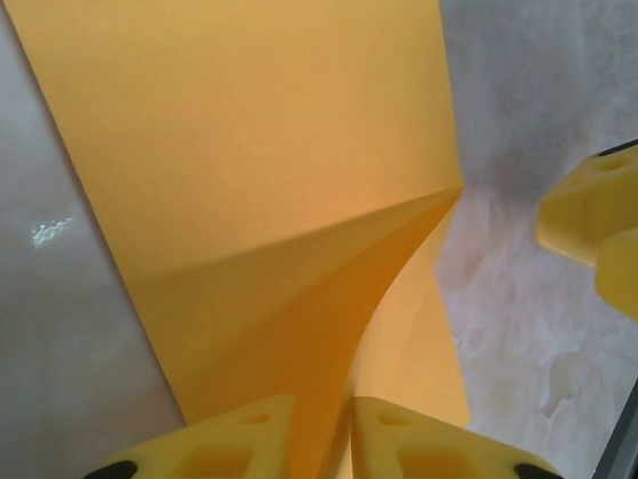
Prompt: how far past pixel (137, 180) is pixel (481, 145), depth-wise
Measure in cm.
Response: ~8.7 centimeters

Prompt: What distance separates pixel (333, 186) from pixel (202, 94) (cm)?
Response: ~4.3 centimeters

Prompt: Could you estimate how far pixel (202, 94) is from the camera (cm)?
Response: ~10.1 centimeters

